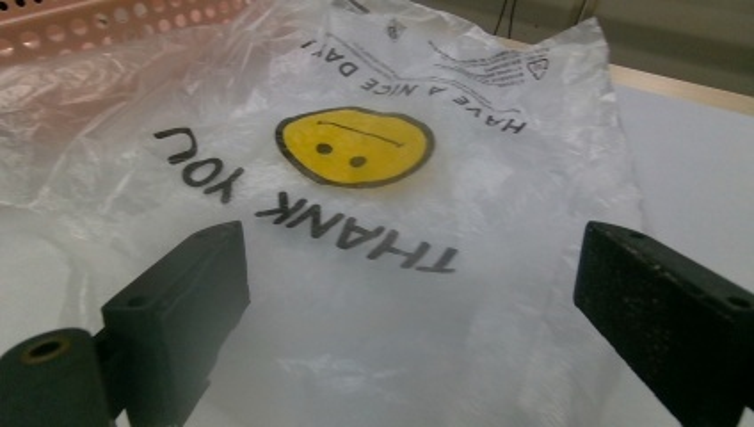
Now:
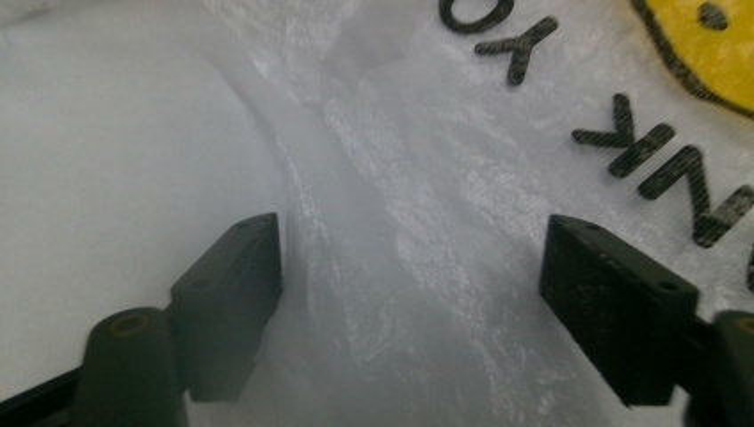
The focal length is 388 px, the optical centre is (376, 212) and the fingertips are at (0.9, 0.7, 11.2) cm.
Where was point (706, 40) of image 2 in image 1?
[322, 159]
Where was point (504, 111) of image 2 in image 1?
[219, 216]
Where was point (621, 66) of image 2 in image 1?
[283, 178]
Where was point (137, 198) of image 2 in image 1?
out of view
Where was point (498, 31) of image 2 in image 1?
[216, 180]
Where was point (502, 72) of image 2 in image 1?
[218, 198]
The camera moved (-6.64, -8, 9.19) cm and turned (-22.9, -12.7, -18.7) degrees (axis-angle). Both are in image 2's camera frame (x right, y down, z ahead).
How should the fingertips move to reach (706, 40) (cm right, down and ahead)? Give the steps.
Match in image 1: (322, 159)
Lens distortion: small
Corrected for the turn = (322, 159) rotated by (22.9, 12.7, 18.7) degrees = (458, -18)
Shift in x = 458 - 706 = -248 px
Pixels from centre = 458 - 376 = 82 px
Depth = (focal length × move right - pixels from centre × move ahead) / shift = (388 × (-6.64) - 82 × 9.19) / (-248) = (-2576.32 - 753.58) / (-248) = -3329.9 / (-248) = 13.4 cm
Right of the camera = (x - centre x) × depth / focal length = (706 - 376) × 13.4 / 388 = 11.4 cm
Down from the camera = (y - centre y) × depth / focal length = (40 - 212) × 13.4 / 388 = -5.9 cm
Offset = (right, down, depth) - fingertips = (11.4, -5.9, 13.4) - (0.9, 0.7, 11.2) = (10.5, -6.6, 2.2) cm
Is that point where the fingertips would close? no
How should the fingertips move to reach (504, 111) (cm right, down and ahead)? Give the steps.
Match in image 1: (219, 216)
Lens distortion: small
Corrected for the turn = (219, 216) rotated by (22.9, 12.7, 18.7) degrees = (334, 19)
Shift in x = 334 - 504 = -170 px
Pixels from centre = 334 - 376 = -42 px
Depth = (focal length × move right - pixels from centre × move ahead) / shift = (388 × (-6.64) - (-42) × 9.19) / (-170) = (-2576.32 - (-385.98)) / (-170) = -2190.34 / (-170) = 12.9 cm
Right of the camera = (x - centre x) × depth / focal length = (504 - 376) × 12.9 / 388 = 4.3 cm
Down from the camera = (y - centre y) × depth / focal length = (111 - 212) × 12.9 / 388 = -3.4 cm
Offset = (right, down, depth) - fingertips = (4.3, -3.4, 12.9) - (0.9, 0.7, 11.2) = (3.4, -4.1, 1.7) cm
Is that point where the fingertips would close? no
